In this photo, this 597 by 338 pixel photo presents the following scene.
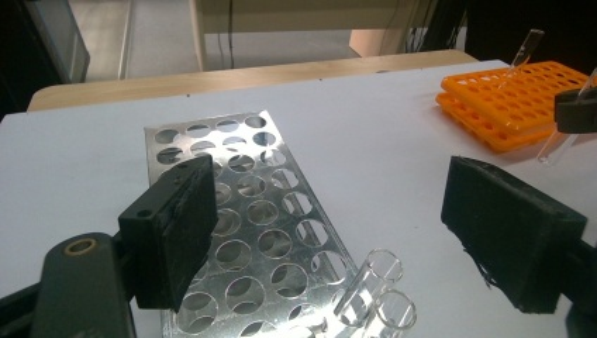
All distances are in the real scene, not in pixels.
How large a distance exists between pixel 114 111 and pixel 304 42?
2188 millimetres

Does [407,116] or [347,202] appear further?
[407,116]

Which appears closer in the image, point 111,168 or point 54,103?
point 111,168

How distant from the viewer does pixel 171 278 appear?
0.07 meters

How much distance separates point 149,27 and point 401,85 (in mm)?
2437

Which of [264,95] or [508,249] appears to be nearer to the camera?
[508,249]

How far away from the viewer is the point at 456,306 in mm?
232

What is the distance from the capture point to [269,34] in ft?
7.90

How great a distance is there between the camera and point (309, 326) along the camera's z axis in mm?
142

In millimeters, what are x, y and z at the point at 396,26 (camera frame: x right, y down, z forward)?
(532, -776, 1649)

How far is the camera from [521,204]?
0.07 metres

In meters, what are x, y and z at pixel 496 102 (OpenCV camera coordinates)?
(0.247, -0.084, 0.378)

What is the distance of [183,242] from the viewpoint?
0.240ft

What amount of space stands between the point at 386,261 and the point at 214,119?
0.609 feet

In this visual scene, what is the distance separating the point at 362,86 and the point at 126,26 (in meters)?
2.49

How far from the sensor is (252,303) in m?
0.15

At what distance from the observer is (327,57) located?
7.125 ft
